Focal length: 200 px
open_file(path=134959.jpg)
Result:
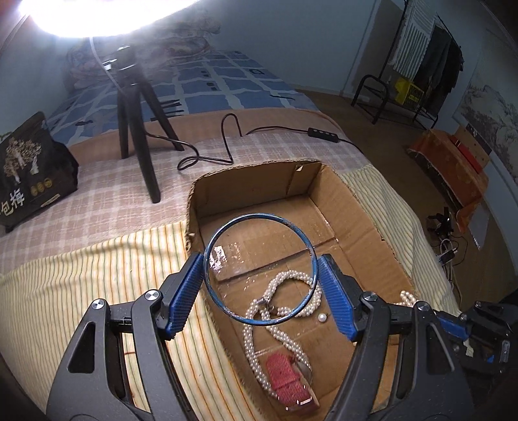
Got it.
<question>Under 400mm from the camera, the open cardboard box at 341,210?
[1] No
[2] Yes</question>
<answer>[2]</answer>
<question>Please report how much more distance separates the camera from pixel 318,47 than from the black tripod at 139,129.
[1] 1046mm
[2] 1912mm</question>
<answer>[1]</answer>
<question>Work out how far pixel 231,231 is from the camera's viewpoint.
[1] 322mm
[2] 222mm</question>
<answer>[2]</answer>
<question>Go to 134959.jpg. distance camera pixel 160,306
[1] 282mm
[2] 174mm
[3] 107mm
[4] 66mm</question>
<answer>[4]</answer>
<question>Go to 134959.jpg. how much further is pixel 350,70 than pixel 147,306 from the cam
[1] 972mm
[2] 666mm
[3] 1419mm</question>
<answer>[3]</answer>
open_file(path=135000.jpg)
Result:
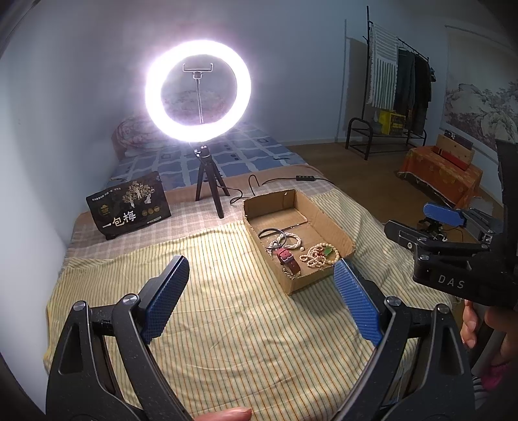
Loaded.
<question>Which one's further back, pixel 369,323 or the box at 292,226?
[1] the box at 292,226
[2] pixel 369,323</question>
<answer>[1]</answer>
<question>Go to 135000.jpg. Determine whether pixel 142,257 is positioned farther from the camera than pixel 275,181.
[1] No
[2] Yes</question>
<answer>[1]</answer>
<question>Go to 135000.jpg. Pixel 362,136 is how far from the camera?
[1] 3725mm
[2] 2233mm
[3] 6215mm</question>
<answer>[2]</answer>
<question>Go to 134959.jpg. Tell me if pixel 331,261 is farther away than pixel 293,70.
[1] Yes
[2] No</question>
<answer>[2]</answer>
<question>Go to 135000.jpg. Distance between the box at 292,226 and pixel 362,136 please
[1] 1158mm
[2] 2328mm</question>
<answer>[2]</answer>
